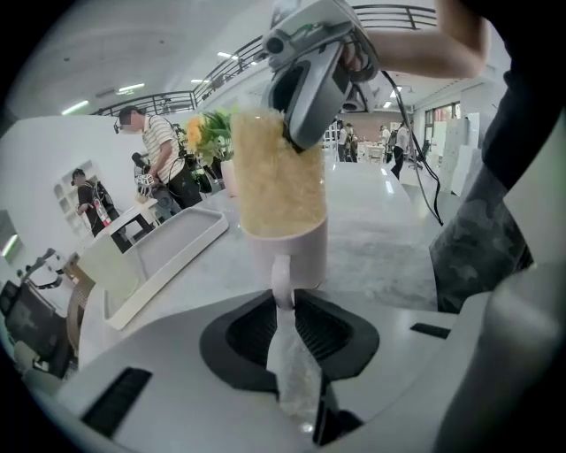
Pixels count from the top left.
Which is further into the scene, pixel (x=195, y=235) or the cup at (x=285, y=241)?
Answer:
Pixel (x=195, y=235) is further away.
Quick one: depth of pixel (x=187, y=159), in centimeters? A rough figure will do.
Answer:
Roughly 110 centimeters.
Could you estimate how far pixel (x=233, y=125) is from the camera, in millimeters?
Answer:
It's about 71 millimeters away.
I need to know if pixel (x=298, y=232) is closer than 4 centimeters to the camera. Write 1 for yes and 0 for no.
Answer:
0
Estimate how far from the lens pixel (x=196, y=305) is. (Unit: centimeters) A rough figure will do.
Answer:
Depth: 15 centimeters.
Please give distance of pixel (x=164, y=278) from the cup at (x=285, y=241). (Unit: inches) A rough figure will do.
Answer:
I'd say 9 inches.
